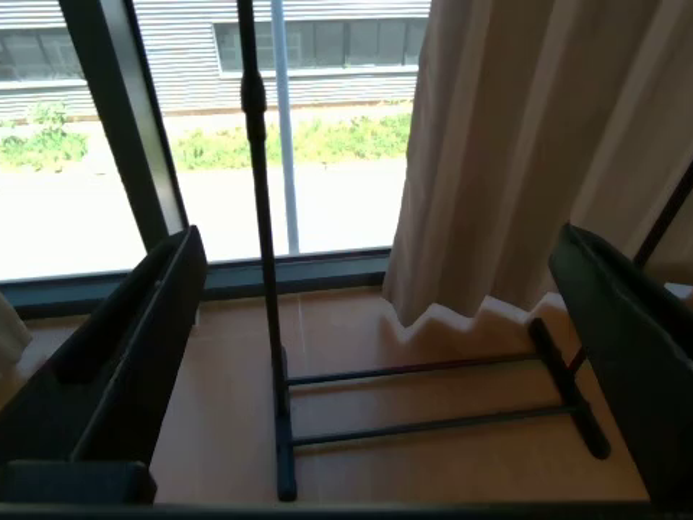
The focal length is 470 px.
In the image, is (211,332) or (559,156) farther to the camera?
(211,332)

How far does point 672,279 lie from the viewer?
4.686 ft

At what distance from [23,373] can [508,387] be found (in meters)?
1.312

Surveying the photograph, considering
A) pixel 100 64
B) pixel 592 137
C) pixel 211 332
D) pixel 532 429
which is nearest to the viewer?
pixel 100 64

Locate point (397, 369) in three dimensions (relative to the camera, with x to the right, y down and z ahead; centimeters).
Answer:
(13.9, 29.7, 128.5)

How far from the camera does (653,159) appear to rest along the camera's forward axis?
3.650ft

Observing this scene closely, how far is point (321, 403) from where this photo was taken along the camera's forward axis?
1222mm

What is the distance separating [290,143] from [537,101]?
2.026 ft

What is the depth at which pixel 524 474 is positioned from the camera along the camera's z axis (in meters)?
1.101

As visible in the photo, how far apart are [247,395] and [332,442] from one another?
0.851 ft

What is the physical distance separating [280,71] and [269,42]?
0.071 meters

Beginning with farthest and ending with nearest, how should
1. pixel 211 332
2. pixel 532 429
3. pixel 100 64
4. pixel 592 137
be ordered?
1. pixel 211 332
2. pixel 532 429
3. pixel 592 137
4. pixel 100 64

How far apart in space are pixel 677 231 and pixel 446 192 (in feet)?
2.336

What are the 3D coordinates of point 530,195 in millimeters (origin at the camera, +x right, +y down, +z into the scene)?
(461, -161, 1179)

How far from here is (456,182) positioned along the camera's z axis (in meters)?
1.091

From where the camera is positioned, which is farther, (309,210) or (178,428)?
(309,210)

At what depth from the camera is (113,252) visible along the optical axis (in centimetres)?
142.8

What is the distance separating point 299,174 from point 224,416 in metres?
0.676

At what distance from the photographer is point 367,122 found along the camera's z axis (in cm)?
125.1

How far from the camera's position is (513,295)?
1.413m

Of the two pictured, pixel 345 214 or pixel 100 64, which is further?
pixel 345 214

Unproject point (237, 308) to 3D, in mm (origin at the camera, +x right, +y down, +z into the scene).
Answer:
(-336, 149, 1453)

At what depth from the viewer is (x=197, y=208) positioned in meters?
1.342
